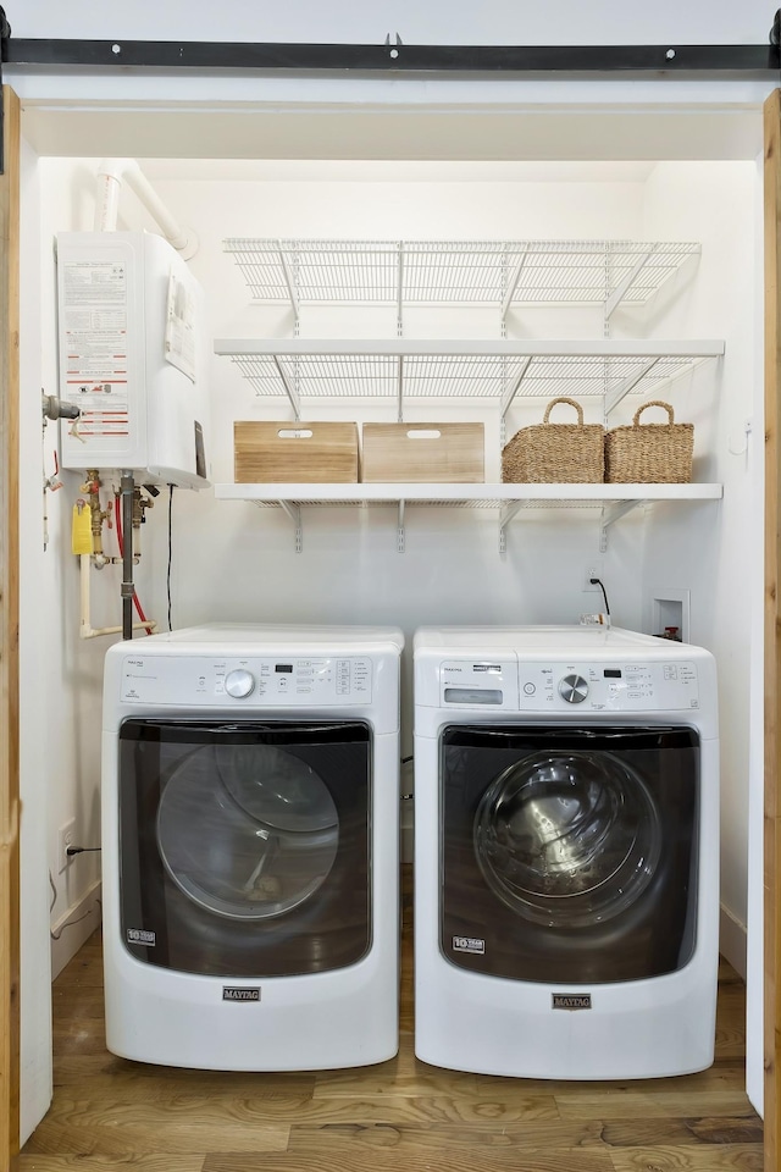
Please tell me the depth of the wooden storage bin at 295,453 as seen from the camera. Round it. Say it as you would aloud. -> two hundred twelve centimetres
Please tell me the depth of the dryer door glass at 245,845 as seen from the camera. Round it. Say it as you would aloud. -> one hundred seventy-two centimetres
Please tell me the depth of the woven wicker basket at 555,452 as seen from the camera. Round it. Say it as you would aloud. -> two hundred twelve centimetres
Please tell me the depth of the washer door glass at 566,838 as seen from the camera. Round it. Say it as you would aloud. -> one hundred seventy-four centimetres
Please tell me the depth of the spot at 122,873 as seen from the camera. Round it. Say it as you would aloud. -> one hundred seventy-two centimetres
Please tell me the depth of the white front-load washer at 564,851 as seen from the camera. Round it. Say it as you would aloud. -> one hundred seventy-three centimetres
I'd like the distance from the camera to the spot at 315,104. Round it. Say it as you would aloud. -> one hundred forty-eight centimetres
